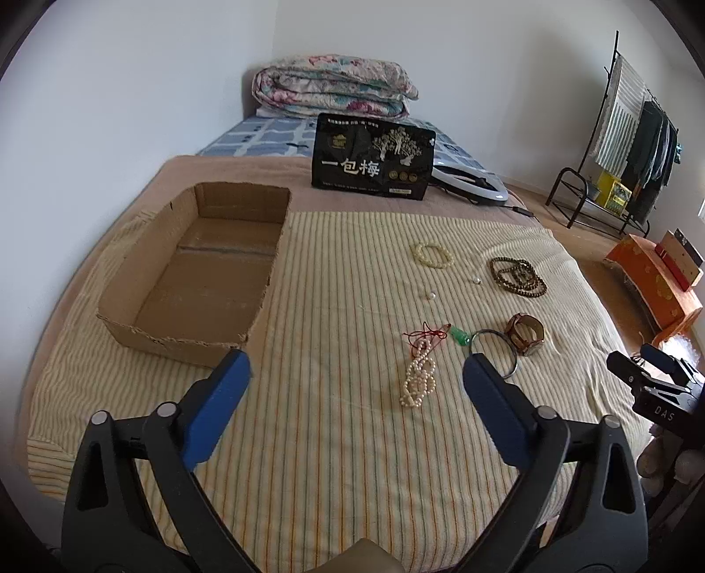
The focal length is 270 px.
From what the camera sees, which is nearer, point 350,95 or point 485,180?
point 485,180

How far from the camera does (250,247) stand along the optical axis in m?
0.349

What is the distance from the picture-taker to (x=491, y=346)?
0.293 metres

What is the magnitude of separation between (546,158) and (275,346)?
2.388m

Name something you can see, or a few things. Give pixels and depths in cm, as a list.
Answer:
- shallow torn-edged cardboard box [132,329]: 16.9 cm

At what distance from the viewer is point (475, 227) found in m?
0.493

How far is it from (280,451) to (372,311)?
0.181 metres

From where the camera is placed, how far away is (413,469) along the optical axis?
0.188 m

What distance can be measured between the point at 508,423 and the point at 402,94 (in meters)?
1.299

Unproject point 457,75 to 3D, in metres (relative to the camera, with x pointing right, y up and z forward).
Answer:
(0.667, 1.295, 1.287)

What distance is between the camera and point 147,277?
0.261 meters

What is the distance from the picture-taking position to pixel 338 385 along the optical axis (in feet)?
0.791

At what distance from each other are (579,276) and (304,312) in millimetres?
567

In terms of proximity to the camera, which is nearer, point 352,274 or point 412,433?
point 412,433

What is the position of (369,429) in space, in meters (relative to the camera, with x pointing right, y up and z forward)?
(0.014, -0.133, 0.212)

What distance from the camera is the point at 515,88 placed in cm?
129.1

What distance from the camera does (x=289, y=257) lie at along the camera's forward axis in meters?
0.357

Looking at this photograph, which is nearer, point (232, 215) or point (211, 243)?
point (211, 243)
